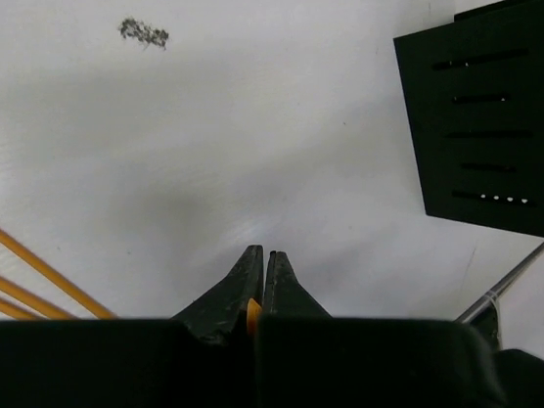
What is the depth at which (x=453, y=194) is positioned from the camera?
0.376 m

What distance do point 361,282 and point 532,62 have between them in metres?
0.230

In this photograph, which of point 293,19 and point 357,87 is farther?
point 357,87

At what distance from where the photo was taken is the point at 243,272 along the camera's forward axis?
0.373 ft

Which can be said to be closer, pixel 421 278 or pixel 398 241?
pixel 398 241

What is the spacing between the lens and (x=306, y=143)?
0.316 meters

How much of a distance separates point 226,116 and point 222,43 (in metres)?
0.049

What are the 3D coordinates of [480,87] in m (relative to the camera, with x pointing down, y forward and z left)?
(-0.095, 0.308, -0.170)

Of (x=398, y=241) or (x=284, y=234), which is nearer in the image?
(x=284, y=234)

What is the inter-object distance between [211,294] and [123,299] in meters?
0.181

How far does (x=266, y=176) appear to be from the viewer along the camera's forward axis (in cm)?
29.9

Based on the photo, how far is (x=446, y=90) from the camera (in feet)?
1.095

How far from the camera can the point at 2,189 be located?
8.22 inches

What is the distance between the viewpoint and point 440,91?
1.110ft

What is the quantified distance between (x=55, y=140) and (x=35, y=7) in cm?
6.9

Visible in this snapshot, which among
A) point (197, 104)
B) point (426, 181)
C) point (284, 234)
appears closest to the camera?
point (197, 104)

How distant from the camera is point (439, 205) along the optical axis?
1.300ft

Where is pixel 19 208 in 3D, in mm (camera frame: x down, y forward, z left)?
(3, 214, 140)

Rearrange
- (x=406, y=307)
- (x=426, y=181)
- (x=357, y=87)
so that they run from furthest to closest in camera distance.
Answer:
(x=406, y=307)
(x=426, y=181)
(x=357, y=87)

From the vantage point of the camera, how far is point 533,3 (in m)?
0.255

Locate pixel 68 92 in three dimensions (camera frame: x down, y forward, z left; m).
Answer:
(-0.063, 0.220, 0.115)

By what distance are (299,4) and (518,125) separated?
19.5 cm

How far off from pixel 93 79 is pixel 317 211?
0.640ft
